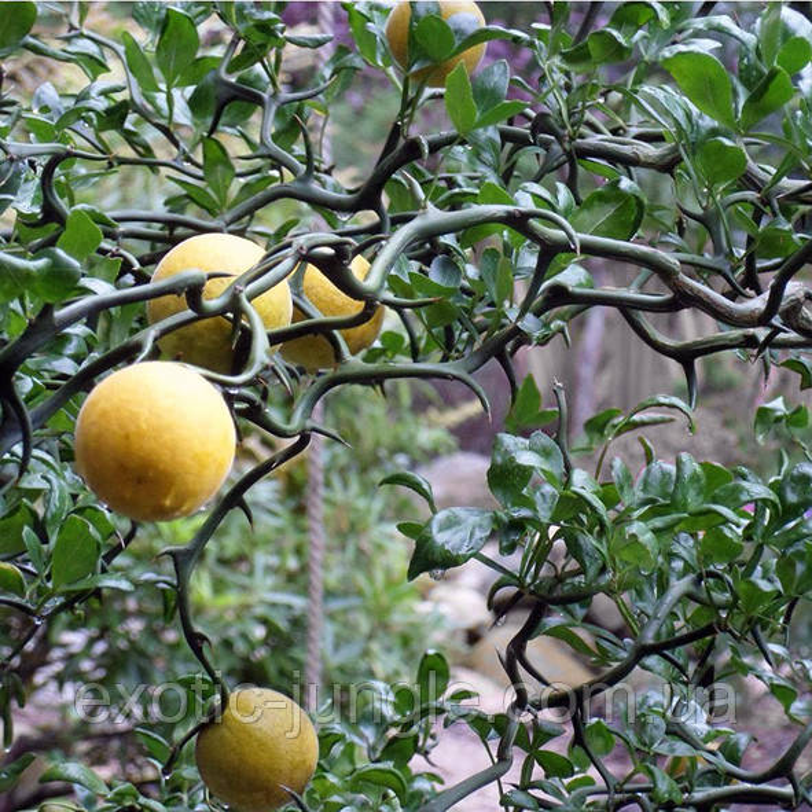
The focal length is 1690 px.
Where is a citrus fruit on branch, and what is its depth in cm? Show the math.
Position in the image: (154, 441)
Endpoints: (79, 471), (227, 410)
Size in the image = √((227 - 79)² + (471 - 410)²) = 160 px
True size ≈ 4.1 cm
Distance = focal length × true size / size in the image = 1690 × 4.1 / 160 = 43.3 cm
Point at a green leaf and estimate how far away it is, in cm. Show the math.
Position in the image: (451, 539)
Endpoints: (408, 572), (491, 511)
Size in the image = √((491 - 408)² + (572 - 511)²) = 103 px
True size ≈ 3.3 cm
Distance = focal length × true size / size in the image = 1690 × 3.3 / 103 = 54.1 cm
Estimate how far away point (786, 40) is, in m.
0.564
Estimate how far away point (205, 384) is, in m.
0.437
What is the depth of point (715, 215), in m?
0.591
